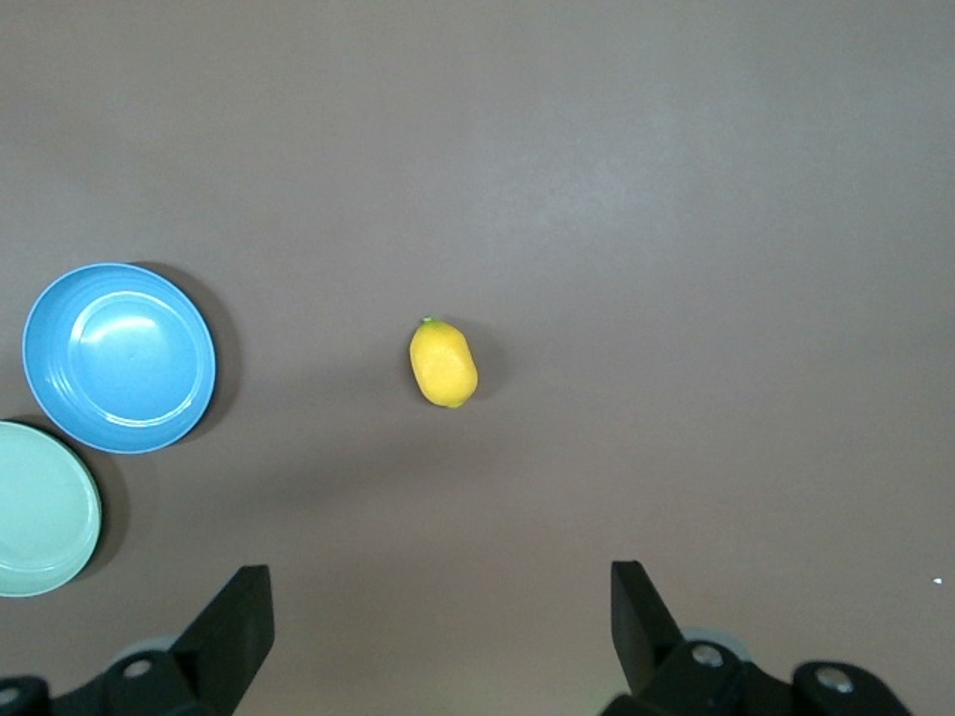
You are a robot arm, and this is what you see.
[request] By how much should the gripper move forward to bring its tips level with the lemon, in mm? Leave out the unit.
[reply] 383
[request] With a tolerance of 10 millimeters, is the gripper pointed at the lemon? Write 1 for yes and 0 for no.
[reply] 0
